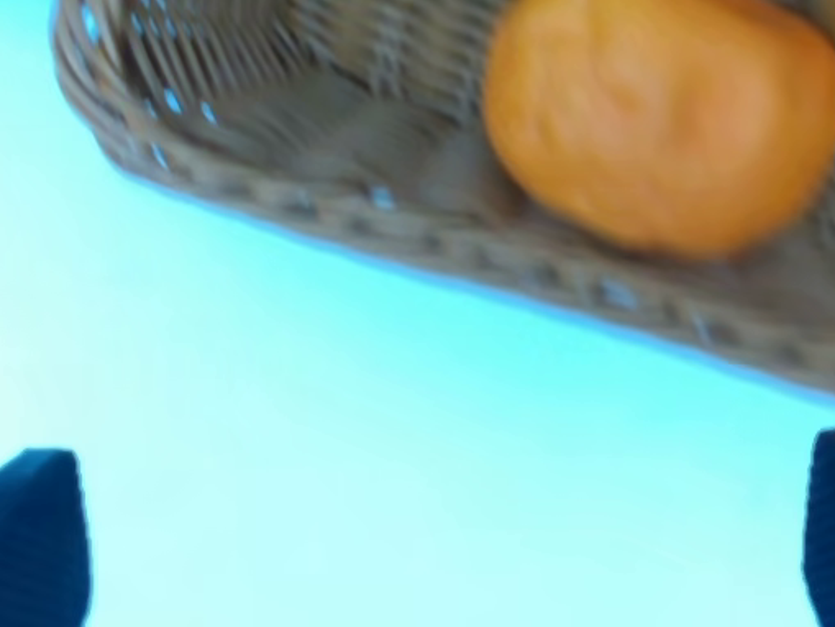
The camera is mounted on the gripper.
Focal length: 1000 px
Prompt: The orange at (658, 92): offset from the fingertips, in the hand frame? I need it in centimetres.
Response: 4.7 cm to the right / 2.4 cm up / 9.0 cm forward

